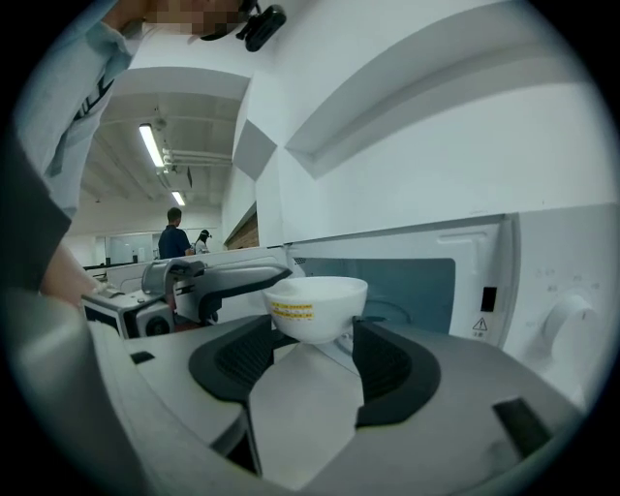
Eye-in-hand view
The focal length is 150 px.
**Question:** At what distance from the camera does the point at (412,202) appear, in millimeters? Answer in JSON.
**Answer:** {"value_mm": 344}

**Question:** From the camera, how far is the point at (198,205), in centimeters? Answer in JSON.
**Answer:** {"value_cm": 379.7}

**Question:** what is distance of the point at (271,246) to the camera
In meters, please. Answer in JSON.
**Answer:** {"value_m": 0.293}

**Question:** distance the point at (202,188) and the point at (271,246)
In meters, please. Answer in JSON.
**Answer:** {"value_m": 4.369}

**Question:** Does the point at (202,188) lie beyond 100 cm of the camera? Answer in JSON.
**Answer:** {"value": true}

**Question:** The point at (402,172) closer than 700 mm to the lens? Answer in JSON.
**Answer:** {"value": true}

